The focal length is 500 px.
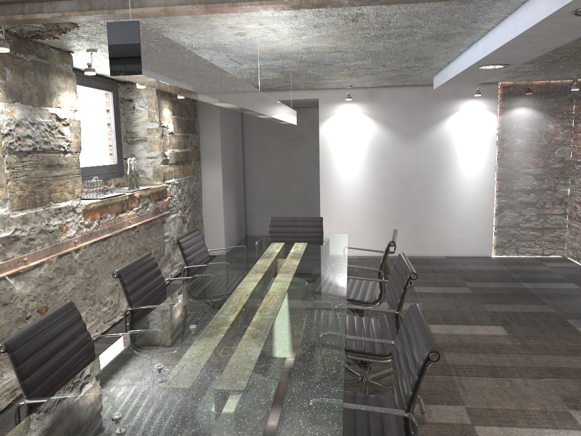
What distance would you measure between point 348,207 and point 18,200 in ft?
13.9

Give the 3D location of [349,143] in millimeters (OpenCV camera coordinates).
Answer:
(746, -941, 6396)

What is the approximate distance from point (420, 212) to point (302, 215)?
2.14 metres

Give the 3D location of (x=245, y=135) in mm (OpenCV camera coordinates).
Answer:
(-709, -1289, 7911)

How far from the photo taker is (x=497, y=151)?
6147mm

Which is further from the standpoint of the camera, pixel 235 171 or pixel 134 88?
pixel 235 171

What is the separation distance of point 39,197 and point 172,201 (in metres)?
2.40

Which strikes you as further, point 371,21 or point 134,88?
point 134,88

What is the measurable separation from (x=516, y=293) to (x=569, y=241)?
35.3 inches

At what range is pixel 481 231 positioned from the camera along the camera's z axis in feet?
20.9

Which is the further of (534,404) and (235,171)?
(235,171)

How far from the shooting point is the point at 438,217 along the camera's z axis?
21.0ft

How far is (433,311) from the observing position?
4.38 m

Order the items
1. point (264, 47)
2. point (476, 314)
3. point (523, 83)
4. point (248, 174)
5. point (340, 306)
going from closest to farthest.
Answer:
1. point (340, 306)
2. point (264, 47)
3. point (476, 314)
4. point (523, 83)
5. point (248, 174)

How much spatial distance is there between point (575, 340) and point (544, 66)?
2.50m

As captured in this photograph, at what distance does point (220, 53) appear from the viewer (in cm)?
375

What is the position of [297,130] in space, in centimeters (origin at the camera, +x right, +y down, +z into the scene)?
(10, -135, 780)

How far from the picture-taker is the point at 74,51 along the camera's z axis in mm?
3559

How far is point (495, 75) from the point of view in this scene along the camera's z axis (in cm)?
428

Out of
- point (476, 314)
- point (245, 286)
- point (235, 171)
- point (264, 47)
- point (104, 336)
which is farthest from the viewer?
point (235, 171)

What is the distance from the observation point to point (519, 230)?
5.35 m

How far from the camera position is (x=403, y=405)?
5.26 feet

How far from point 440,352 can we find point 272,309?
1.71m
